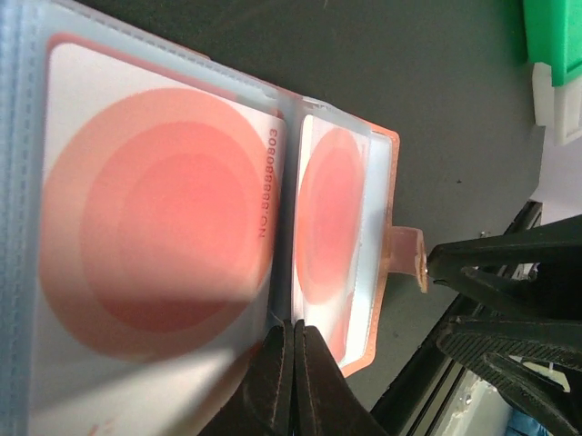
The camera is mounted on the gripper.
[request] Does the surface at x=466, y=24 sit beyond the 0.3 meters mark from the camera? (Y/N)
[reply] N
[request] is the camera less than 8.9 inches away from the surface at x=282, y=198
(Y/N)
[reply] Y
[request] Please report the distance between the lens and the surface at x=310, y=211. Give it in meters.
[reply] It's about 0.100 meters away.
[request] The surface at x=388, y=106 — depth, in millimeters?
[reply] I'd say 153 millimeters.
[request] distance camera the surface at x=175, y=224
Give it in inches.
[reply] That's 2.8 inches.
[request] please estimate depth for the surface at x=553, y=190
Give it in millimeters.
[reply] The depth is 600 millimeters.
